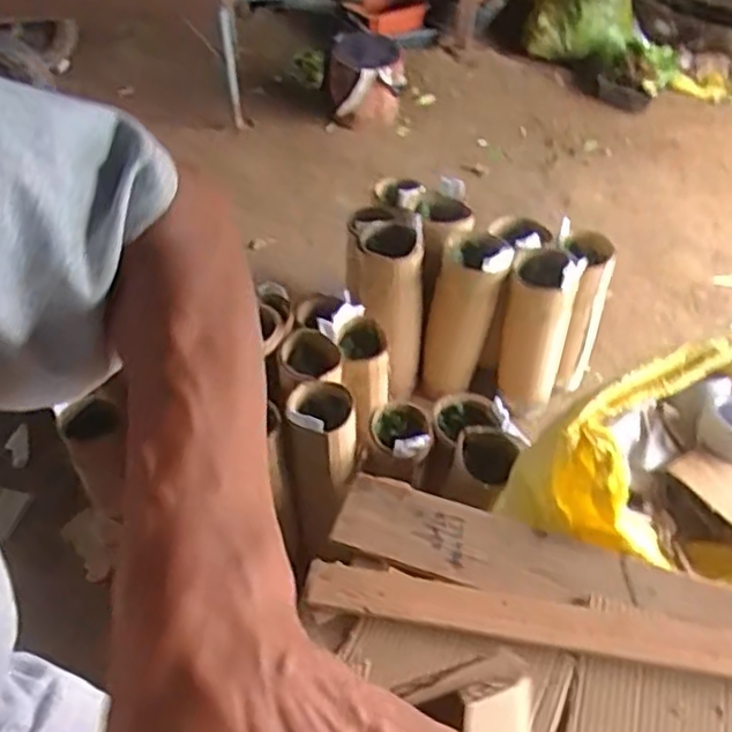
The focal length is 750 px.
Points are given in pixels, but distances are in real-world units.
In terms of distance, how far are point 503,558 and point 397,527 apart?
120 millimetres

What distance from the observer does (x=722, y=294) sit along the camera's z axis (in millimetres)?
2092

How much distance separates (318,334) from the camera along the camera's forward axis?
58.41 inches

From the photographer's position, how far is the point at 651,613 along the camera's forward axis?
768mm

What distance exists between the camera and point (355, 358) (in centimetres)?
153.5

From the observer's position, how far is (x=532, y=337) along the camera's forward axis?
159.4cm

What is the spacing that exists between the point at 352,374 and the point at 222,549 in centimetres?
126.1

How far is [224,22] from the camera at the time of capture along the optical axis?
8.332 feet

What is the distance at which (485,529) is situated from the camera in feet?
2.744

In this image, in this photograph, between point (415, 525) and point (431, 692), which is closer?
point (431, 692)

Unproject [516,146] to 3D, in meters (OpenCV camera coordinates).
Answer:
(0.521, -0.761, 2.603)

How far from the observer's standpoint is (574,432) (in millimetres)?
925

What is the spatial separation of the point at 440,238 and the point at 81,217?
1349 mm

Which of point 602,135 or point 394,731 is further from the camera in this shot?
point 602,135

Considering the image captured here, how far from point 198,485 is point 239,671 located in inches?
2.58

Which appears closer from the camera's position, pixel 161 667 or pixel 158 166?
pixel 161 667

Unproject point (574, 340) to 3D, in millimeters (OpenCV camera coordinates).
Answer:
(468, -58, 1691)

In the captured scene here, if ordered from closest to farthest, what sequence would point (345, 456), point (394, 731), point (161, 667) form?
point (161, 667), point (394, 731), point (345, 456)

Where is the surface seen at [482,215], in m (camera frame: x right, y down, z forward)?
(0.376, -0.488, 2.437)

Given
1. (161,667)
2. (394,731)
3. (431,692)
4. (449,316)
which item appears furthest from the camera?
(449,316)

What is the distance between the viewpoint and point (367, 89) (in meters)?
2.612

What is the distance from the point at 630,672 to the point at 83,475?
4.063 feet

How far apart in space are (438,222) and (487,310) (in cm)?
21.8
